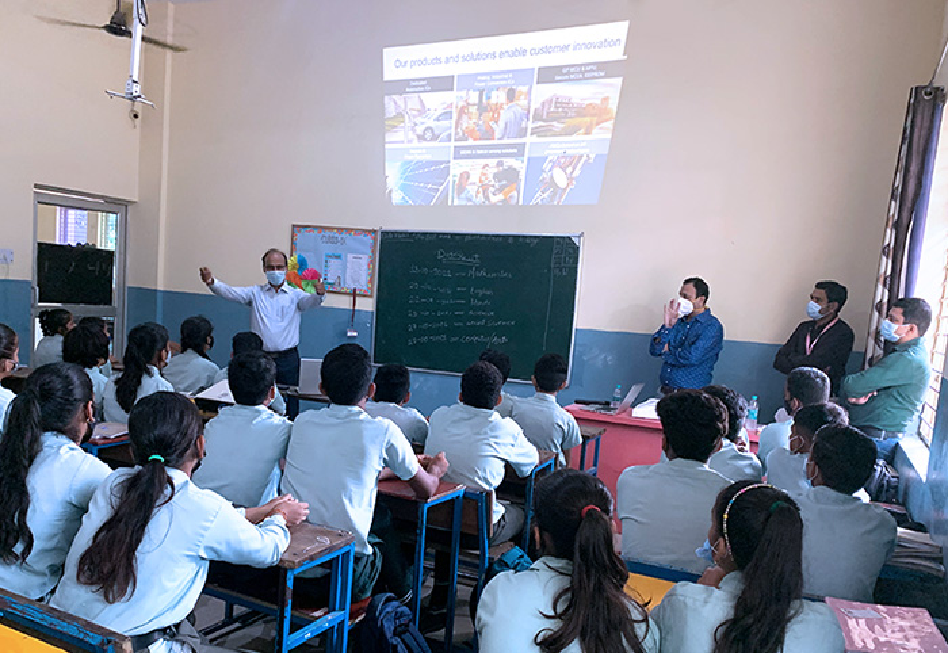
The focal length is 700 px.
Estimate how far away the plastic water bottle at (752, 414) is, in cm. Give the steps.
Edge pixels: (753, 395), (751, 429)
Physical size: about 21.3 cm
Apparent size = sqrt((753 - 751)^2 + (429 - 395)^2) = 34 px
Depth = focal length * physical size / apparent size = 700 * 21.3 / 34 = 438.5 cm
